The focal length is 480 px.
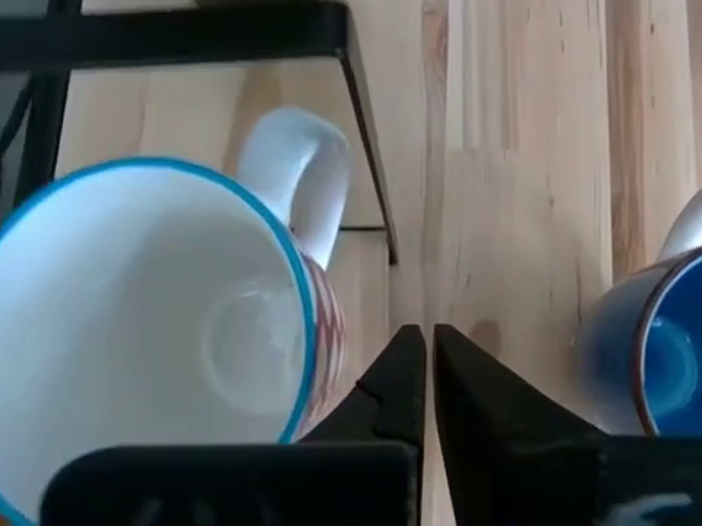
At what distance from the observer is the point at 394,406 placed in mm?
67

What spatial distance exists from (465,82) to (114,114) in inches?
8.16

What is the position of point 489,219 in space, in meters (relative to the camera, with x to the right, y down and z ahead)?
(0.074, -0.023, 0.250)

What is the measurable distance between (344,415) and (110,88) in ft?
0.983

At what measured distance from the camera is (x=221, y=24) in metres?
0.085

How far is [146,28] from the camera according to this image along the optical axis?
8.9 centimetres

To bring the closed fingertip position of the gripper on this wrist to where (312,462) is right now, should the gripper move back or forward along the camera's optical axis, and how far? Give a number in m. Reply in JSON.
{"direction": "back", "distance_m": 0.072}

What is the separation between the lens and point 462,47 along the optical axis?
0.268 m

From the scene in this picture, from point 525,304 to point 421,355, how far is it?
0.561 feet

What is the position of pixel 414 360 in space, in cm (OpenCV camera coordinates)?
(1.2, 1.7, 8.5)

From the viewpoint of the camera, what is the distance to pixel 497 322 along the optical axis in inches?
9.47

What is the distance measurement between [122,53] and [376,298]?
0.142 m

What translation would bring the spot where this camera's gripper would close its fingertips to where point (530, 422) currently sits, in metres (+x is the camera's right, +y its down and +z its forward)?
(0.006, 0.003, -0.046)

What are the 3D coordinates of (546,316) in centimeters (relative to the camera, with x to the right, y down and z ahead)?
(10.0, 2.7, 23.7)

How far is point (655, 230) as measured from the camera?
23.6cm

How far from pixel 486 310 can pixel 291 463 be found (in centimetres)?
22.0

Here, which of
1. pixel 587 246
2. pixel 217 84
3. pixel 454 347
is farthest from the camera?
pixel 217 84

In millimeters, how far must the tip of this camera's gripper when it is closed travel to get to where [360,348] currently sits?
100

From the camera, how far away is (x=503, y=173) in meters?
0.253

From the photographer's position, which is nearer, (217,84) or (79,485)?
(79,485)

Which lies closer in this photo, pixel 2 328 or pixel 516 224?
pixel 2 328

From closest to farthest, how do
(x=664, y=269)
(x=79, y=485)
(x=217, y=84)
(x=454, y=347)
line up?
(x=79, y=485)
(x=454, y=347)
(x=664, y=269)
(x=217, y=84)

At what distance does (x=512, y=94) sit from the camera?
25.9 cm

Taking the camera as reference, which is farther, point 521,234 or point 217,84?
point 217,84

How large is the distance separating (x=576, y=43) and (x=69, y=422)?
0.291 m

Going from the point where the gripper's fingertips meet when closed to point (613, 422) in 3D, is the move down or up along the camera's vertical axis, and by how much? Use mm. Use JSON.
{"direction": "down", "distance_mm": 35}

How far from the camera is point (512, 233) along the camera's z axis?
0.810 ft
